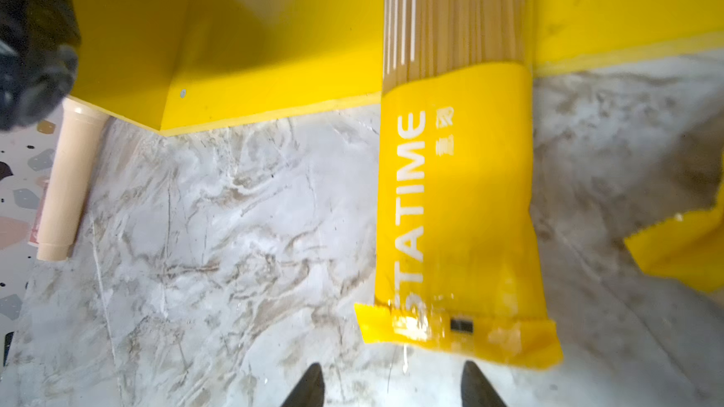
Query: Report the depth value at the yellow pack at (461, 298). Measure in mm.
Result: roughly 124 mm
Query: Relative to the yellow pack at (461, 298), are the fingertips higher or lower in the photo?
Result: lower
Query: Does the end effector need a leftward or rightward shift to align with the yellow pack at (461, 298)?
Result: right
